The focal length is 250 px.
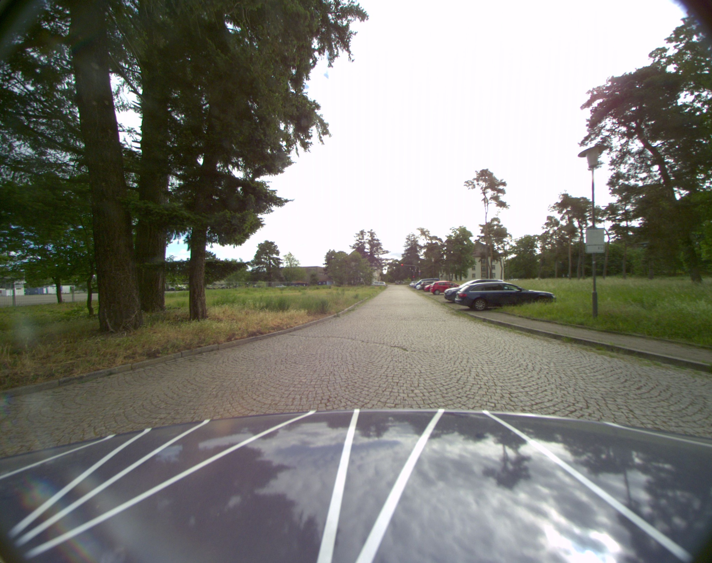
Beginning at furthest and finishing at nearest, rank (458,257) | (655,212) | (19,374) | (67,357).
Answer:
(458,257) > (655,212) > (67,357) > (19,374)

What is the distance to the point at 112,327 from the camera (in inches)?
237

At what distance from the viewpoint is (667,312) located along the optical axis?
6728 millimetres

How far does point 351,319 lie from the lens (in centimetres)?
1168

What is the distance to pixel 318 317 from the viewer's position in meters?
11.8

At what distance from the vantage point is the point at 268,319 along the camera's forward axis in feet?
32.4

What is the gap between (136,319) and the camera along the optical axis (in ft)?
21.2

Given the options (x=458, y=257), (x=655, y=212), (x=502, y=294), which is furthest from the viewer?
(x=458, y=257)

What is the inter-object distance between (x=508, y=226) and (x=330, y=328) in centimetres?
7267

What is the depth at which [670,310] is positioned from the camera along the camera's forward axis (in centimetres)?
682

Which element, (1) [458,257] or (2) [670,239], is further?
(1) [458,257]

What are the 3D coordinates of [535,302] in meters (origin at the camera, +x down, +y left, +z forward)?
(0.87, -8.66, 12.15)

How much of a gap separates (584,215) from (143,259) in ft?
242

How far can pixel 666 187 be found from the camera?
20.0 metres

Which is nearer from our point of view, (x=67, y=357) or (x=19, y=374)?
(x=19, y=374)

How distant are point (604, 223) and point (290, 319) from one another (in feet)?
285

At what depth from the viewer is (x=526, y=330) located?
8.03 metres

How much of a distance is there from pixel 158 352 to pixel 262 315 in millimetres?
4981

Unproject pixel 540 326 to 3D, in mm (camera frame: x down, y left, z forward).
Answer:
(1430, -6198, 8460)

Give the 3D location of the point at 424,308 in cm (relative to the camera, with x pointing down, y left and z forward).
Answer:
(146, -408, 1527)

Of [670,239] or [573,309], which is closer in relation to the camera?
[573,309]

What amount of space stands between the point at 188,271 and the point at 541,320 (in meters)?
12.2

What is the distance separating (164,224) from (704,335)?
12573mm
